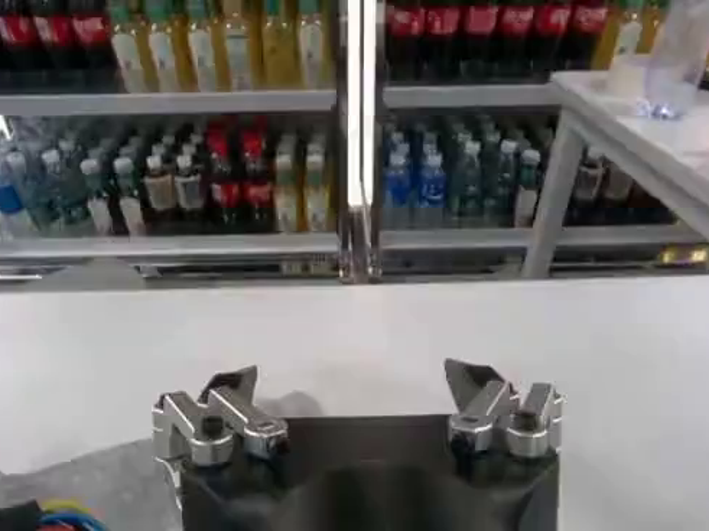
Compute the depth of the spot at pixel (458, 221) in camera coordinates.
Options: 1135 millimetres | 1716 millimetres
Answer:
1135 millimetres
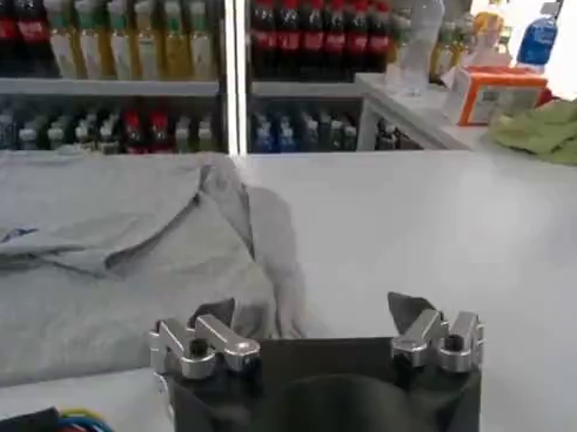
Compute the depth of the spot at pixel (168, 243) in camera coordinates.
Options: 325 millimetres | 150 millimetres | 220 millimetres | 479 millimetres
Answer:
325 millimetres
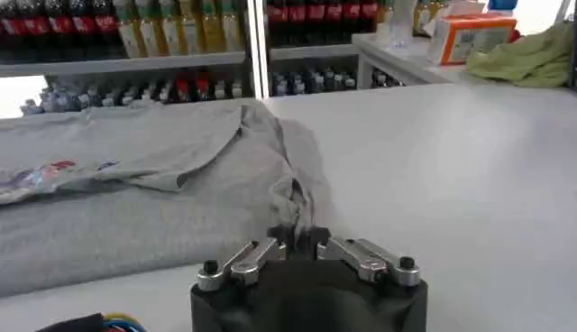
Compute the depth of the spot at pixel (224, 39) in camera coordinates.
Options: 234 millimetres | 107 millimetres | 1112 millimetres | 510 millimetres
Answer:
1112 millimetres
